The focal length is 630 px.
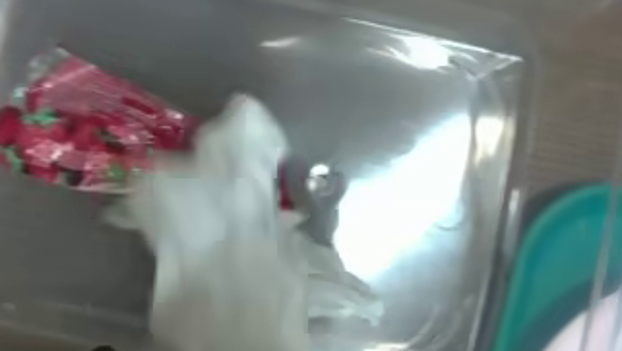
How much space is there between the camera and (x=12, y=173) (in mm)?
295

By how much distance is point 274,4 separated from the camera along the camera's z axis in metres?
0.30

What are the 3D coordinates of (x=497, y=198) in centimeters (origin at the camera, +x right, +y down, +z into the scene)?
(8.8, 1.1, 30.3)

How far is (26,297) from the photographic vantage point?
29.5cm

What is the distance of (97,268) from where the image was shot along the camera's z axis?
297 mm

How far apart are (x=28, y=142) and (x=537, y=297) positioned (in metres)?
0.23

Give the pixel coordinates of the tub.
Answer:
(588, 37)

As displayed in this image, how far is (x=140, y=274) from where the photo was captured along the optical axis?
29.7cm

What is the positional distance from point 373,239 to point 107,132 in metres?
0.13

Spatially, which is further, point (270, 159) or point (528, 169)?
point (528, 169)

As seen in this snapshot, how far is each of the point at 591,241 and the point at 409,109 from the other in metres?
0.10

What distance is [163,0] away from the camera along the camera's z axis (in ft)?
0.97

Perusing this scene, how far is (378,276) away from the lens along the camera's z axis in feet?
0.98

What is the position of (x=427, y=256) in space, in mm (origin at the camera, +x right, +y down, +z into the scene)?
(54, 38, 301)

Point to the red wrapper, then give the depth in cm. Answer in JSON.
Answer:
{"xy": [76, 130], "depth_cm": 24.8}

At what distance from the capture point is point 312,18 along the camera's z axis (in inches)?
11.83

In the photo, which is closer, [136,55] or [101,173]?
[101,173]

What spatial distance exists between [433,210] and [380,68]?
72 millimetres

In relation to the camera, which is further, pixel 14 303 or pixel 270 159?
pixel 14 303
